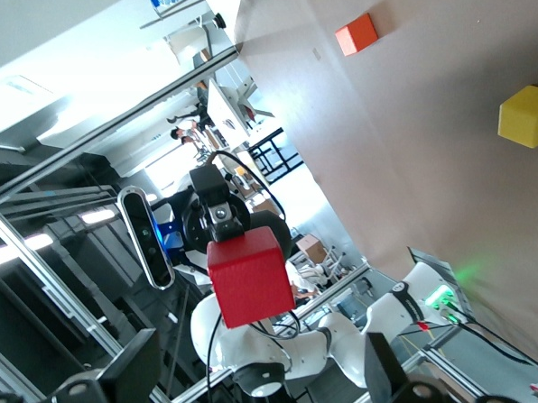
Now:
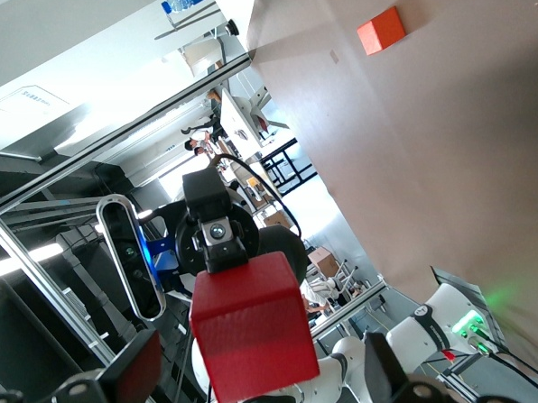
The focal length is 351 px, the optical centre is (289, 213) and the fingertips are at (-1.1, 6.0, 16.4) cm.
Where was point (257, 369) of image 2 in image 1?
[254, 303]
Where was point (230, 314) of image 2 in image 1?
[234, 265]
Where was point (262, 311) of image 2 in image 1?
[256, 264]
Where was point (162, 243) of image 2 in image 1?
[169, 226]
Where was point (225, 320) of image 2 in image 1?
[230, 270]
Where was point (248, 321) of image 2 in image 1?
[246, 270]
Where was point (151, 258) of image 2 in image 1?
[162, 238]
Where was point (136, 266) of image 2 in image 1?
[151, 244]
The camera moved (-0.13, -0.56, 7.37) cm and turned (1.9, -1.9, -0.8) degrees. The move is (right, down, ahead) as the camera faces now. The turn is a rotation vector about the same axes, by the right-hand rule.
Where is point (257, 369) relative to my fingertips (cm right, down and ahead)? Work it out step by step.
In image 1: (254, 303)
Lens distortion: small
With the camera's turn undone = (254, 303) rotated by (-1.9, 1.9, 0.8) degrees = (264, 315)
Parallax in y = 315 - 369 = -54 px
Pixels from centre = 315 - 213 = 102 px
Depth = (focal length · move down - pixels from centre · move ahead) / parallax = (351 · (-0.56) - 102 · 7.37) / (-54) = (-196.56 - 751.74) / (-54) = -948.3 / (-54) = 17.6 cm
Right of the camera = (x - centre x) · depth / focal length = (257 - 289) · 17.6 / 351 = -1.6 cm
Down from the camera = (y - centre y) · depth / focal length = (369 - 213) · 17.6 / 351 = 7.8 cm
From the fingertips = (right, down, depth) - fingertips = (-1.6, 7.8, 17.6) - (-1.1, 6.0, 16.4) = (-0.5, 1.8, 1.2) cm
Between the fingers? no
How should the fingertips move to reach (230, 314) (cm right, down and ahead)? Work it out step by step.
In image 1: (234, 265)
Lens distortion: small
With the camera's turn undone = (234, 265) rotated by (-1.9, 1.9, 0.8) degrees = (245, 276)
Parallax in y = 276 - 314 = -38 px
Pixels from centre = 276 - 213 = 63 px
Depth = (focal length · move down - pixels from centre · move ahead) / parallax = (351 · (-0.56) - 63 · 7.37) / (-38) = (-196.56 - 464.31) / (-38) = -660.87 / (-38) = 17.4 cm
Right of the camera = (x - centre x) · depth / focal length = (230 - 289) · 17.4 / 351 = -2.9 cm
Down from the camera = (y - centre y) · depth / focal length = (314 - 213) · 17.4 / 351 = 5.0 cm
From the fingertips = (right, down, depth) - fingertips = (-2.9, 5.0, 17.4) - (-1.1, 6.0, 16.4) = (-1.8, -1.0, 1.0) cm
Between the fingers? maybe
